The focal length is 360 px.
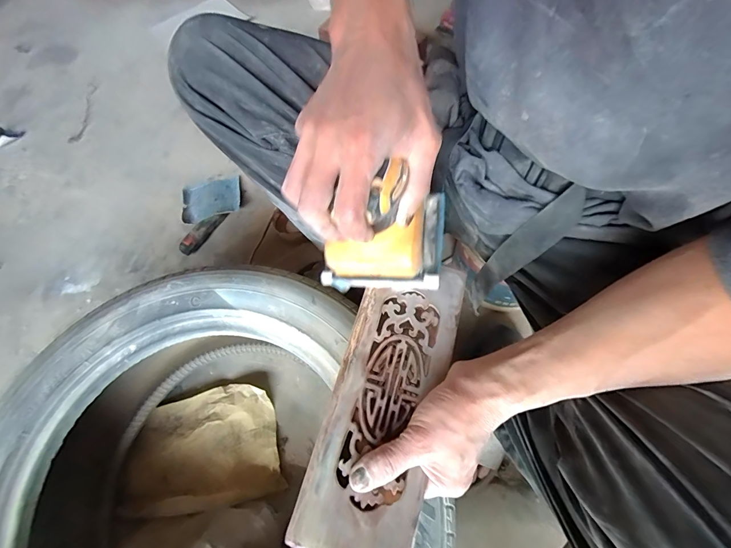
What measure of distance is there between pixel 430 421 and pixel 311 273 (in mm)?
466

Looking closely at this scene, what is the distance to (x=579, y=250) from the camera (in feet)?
1.118

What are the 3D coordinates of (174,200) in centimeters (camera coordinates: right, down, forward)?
(-44.7, -17.1, 83.7)

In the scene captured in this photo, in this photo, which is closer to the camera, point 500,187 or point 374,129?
point 374,129

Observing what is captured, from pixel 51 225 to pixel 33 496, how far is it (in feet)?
2.102

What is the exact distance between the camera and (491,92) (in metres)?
0.283

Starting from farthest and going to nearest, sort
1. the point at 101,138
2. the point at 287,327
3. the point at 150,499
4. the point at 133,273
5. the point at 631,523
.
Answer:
the point at 101,138
the point at 133,273
the point at 150,499
the point at 287,327
the point at 631,523

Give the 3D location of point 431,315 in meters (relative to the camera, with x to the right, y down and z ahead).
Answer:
(0.063, 0.040, 0.339)

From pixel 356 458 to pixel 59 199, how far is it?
99.8 centimetres

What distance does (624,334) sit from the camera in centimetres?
23.2

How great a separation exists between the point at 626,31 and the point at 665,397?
8.62 inches

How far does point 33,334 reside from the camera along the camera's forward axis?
0.718 meters

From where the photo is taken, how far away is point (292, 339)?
480mm

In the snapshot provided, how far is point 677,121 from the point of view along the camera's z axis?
0.210 metres

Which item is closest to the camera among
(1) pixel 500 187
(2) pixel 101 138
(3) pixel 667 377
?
(3) pixel 667 377

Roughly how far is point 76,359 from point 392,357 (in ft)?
1.430

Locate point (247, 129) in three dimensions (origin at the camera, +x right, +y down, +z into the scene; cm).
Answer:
(-13.1, -16.0, 39.5)

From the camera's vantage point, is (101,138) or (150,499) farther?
(101,138)

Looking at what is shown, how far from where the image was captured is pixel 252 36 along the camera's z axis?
14.82 inches

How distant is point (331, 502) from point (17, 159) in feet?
3.921

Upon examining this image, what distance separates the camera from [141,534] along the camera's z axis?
1.759 feet

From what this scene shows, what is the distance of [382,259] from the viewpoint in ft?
0.999

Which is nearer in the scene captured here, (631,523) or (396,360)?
(631,523)
